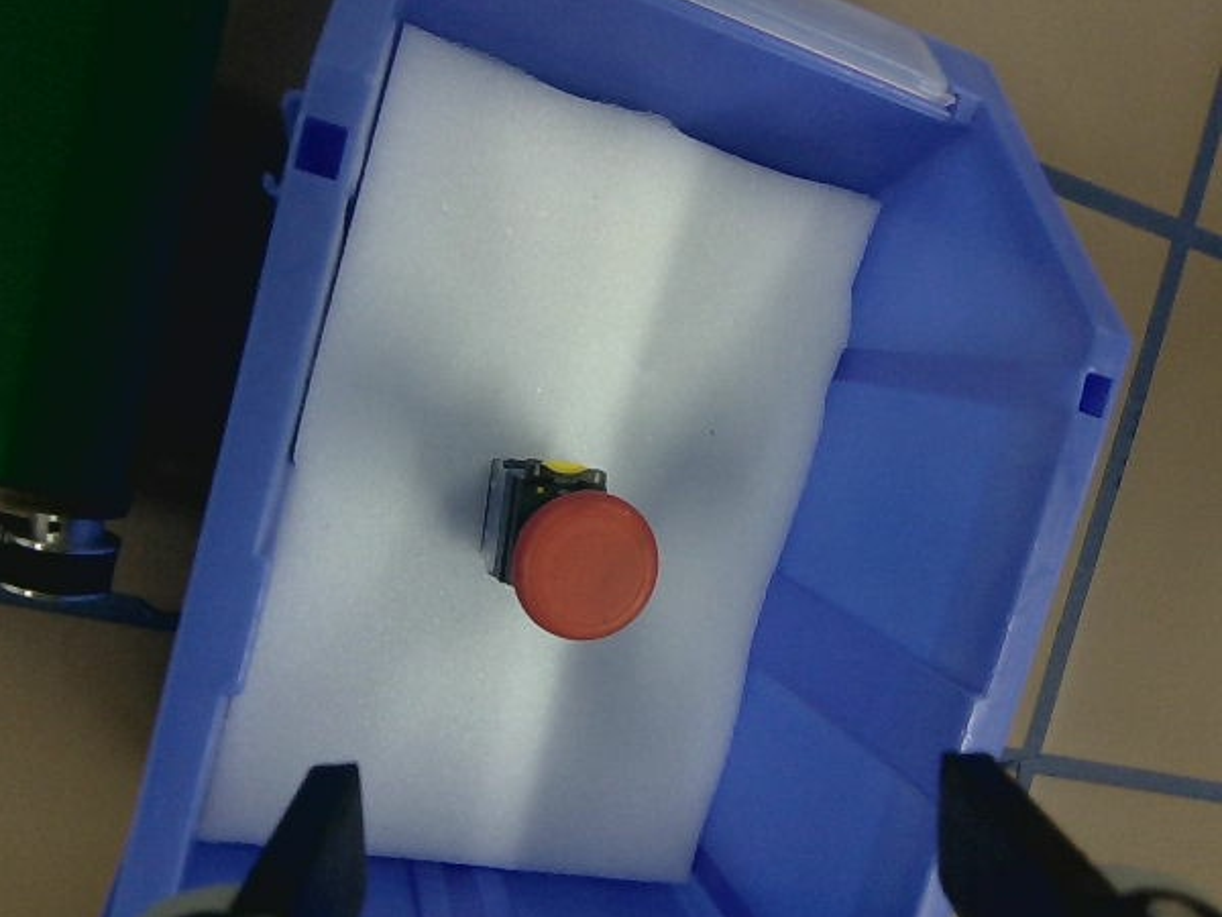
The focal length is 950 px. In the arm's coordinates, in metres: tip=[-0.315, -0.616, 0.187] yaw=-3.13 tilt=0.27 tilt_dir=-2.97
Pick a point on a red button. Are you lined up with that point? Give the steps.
Red button: pixel (585, 563)
Spot straight below the gripper: (487, 581)
Error right in the picture ≈ 0.012 m
Error up in the picture ≈ 0.020 m
Picture right, in the arm's axes = (cos(yaw), sin(yaw)) = (cos(-3.13), sin(-3.13)) = (-1.000, -0.012)
Picture up, in the arm's axes = (-sin(yaw), cos(yaw)) = (0.012, -1.000)
Move = error right × picture right + error up × picture up = 0.012 × (-1.000, -0.012) + 0.020 × (0.012, -1.000) = (-0.012, -0.020) m
Target = tip + move = (-0.315, -0.616) + (-0.012, -0.020) = (-0.327, -0.636) m
Distance to move = √((-0.012)² + (-0.020)²) = 0.023 m
Lined up (within 0.02 m)? 0.023 ≥ 0.02, so no
